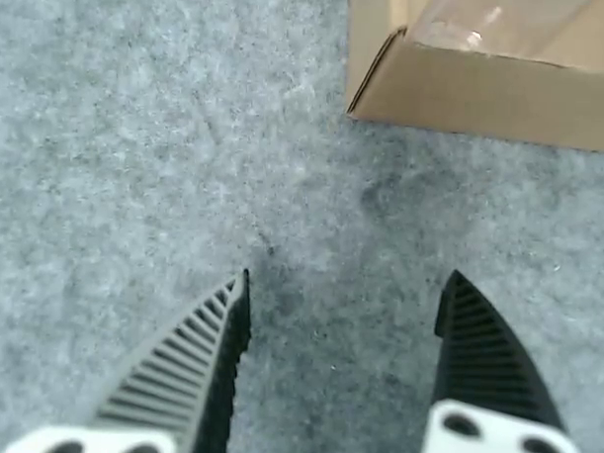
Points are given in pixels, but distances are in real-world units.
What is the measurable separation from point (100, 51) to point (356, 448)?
151mm

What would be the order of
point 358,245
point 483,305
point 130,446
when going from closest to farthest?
point 130,446, point 483,305, point 358,245

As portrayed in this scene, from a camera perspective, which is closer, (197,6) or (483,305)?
(483,305)

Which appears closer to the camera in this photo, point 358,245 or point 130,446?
point 130,446

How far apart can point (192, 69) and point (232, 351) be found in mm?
96

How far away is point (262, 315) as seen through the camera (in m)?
0.139

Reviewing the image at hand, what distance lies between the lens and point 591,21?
12.3 cm

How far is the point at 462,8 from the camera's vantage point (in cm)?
12.4

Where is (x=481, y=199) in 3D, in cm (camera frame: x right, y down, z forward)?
(6.1, -0.9, 15.1)

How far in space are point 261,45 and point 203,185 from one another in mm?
53

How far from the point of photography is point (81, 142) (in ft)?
0.473

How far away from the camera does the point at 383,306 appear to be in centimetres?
14.2

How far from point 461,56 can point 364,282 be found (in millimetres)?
71

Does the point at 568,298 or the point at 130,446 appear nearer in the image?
the point at 130,446

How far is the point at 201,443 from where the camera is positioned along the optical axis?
7.8 cm

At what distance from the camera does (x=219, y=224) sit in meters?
0.143

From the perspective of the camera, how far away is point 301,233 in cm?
14.4

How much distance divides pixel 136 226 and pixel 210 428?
77 mm

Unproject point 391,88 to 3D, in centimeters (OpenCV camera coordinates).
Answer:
(2.6, -4.1, 13.2)

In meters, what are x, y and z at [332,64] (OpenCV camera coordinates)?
(0.011, -0.056, 0.155)

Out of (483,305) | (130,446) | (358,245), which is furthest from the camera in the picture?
(358,245)

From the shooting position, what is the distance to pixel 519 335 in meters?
0.145

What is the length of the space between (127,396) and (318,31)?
0.129 metres
